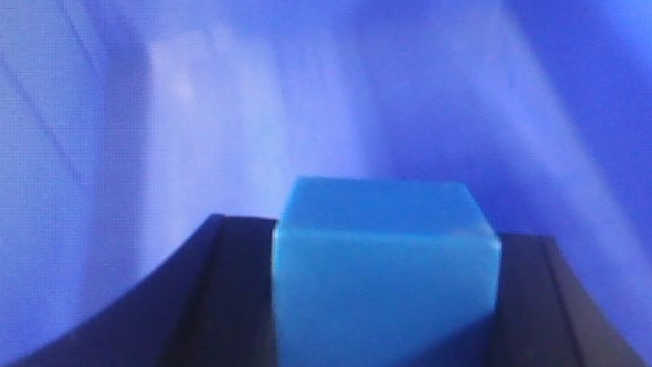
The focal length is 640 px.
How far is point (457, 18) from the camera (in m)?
0.48
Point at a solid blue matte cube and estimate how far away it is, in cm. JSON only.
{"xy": [386, 265], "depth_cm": 9.2}
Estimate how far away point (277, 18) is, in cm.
47.3
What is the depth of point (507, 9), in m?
0.49
